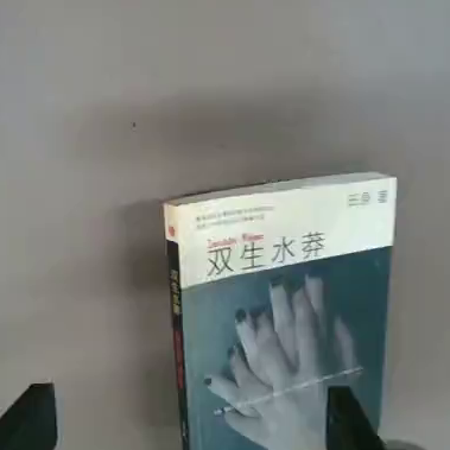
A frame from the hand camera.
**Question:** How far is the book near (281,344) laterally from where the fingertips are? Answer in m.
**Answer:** Right 0.050 m

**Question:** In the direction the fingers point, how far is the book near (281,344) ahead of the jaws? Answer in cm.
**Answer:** 16.0 cm

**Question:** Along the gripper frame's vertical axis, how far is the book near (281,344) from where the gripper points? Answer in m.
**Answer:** Down 0.040 m

